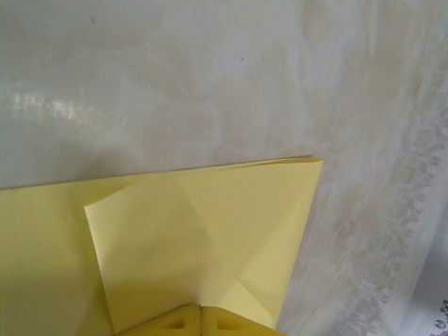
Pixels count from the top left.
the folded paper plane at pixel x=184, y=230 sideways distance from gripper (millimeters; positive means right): -3
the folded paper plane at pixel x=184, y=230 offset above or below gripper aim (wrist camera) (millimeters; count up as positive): 28
